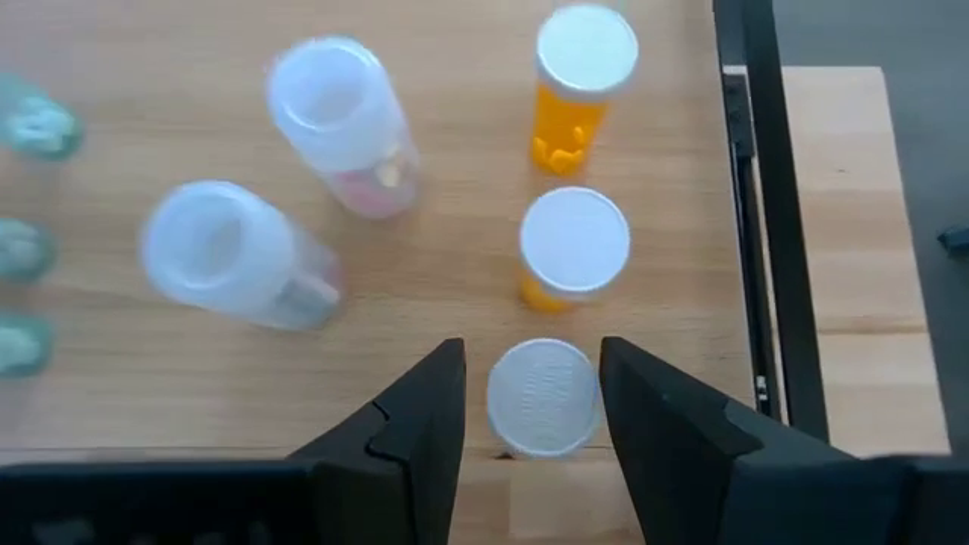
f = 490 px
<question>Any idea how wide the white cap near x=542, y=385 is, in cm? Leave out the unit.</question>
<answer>2.3</answer>
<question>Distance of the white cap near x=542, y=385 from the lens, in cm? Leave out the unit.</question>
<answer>10.5</answer>
